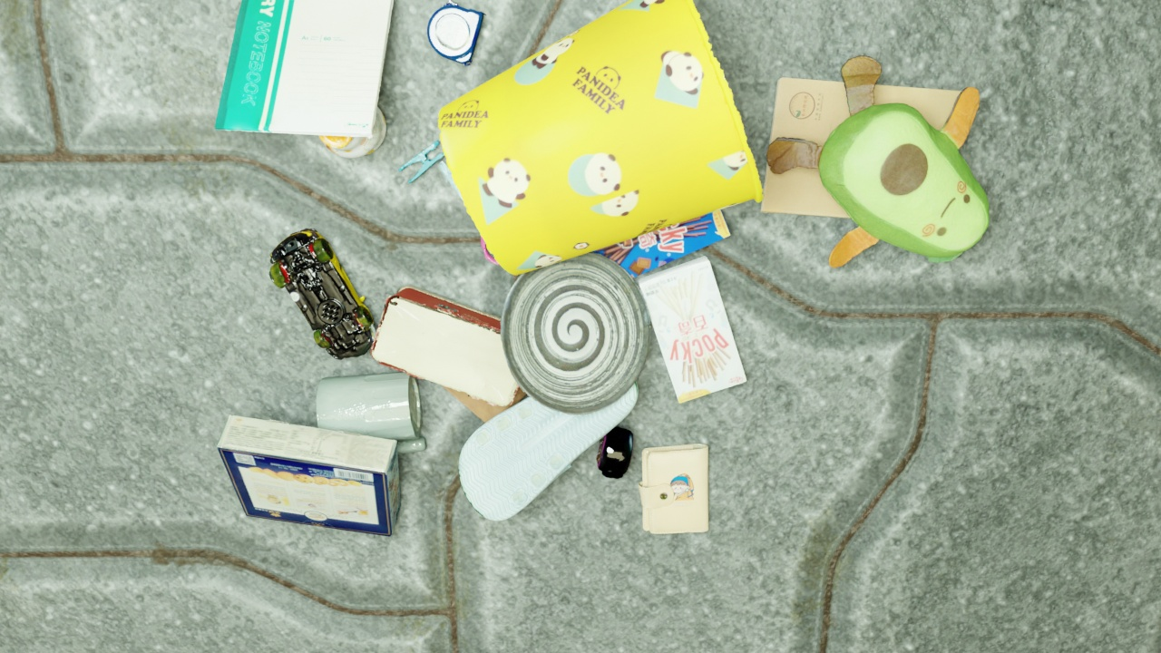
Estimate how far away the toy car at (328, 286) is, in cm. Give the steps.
Edge pixels: (287, 236), (360, 356)
True span across the view ≈ 15.8 cm
Span in pixels = √((360 − 287)² + (356 − 236)²) = 140 px
Focal length ≈ 830 px
Depth = focal length × true span / span in pixels = 830 × 15.8 / 140 = 93.7 cm
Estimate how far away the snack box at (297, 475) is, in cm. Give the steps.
Edge pixels: (220, 456), (400, 483)
True span across the view ≈ 20.8 cm
Span in pixels = √((400 − 220)² + (483 − 456)²) = 182 px
Depth = focal length × true span / span in pixels = 830 × 20.8 / 182 = 94.9 cm
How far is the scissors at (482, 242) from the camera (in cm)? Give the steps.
Edge pixels: (440, 162), (493, 264)
True span across the view ≈ 12.7 cm
Span in pixels = √((493 − 440)² + (264 − 162)²) = 115 px
Depth = focal length × true span / span in pixels = 830 × 12.7 / 115 = 91.7 cm
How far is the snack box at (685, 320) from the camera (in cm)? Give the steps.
Edge pixels: (671, 266), (712, 393)
True span across the view ≈ 15.5 cm
Span in pixels = √((712 − 671)² + (393 − 266)²) = 133 px
Depth = focal length × true span / span in pixels = 830 × 15.5 / 133 = 96.7 cm
